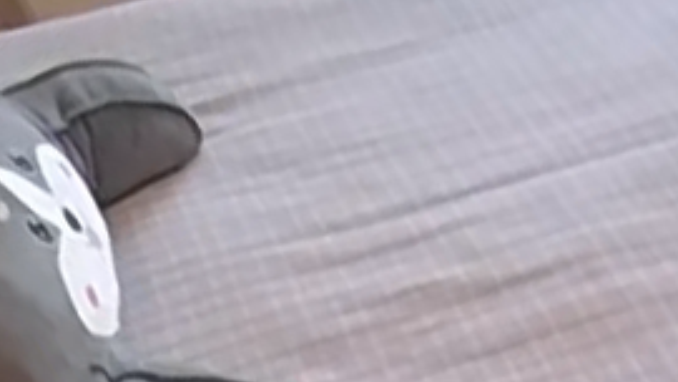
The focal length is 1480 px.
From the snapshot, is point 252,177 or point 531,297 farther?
point 252,177

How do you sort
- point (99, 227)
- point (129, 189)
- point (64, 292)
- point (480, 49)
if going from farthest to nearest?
point (480, 49)
point (129, 189)
point (99, 227)
point (64, 292)

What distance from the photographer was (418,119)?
1.65 metres

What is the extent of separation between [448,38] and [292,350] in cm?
55.4

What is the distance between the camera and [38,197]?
135.7 centimetres

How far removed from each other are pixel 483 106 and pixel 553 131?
3.77 inches

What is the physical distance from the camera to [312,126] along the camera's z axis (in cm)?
166.1

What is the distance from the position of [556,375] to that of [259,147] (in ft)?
1.61

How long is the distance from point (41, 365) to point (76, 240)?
184 mm

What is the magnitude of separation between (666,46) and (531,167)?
0.26 metres

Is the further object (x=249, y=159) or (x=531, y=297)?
(x=249, y=159)

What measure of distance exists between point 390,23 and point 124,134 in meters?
0.41

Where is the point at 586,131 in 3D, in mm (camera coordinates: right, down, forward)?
(265, -63, 1575)

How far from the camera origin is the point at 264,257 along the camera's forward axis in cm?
146.4

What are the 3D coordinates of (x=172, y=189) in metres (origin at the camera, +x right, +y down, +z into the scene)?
(-0.178, -0.001, 1.583)

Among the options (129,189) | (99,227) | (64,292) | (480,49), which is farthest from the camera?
(480,49)

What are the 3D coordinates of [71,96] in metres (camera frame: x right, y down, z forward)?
(-0.278, -0.098, 1.548)

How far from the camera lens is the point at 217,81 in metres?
1.75

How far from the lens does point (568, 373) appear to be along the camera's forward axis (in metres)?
1.30

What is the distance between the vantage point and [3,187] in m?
1.31

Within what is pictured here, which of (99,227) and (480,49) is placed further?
(480,49)

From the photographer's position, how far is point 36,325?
1.22m

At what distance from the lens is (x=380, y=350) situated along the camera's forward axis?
1.36m
